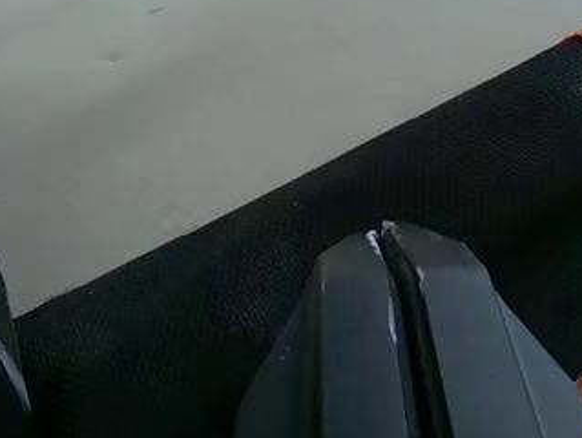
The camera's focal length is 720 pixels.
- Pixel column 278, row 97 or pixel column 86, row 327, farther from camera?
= pixel column 278, row 97
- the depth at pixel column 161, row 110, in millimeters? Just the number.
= 146
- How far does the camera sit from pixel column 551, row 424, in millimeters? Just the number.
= 62
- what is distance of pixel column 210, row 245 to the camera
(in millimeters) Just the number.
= 115
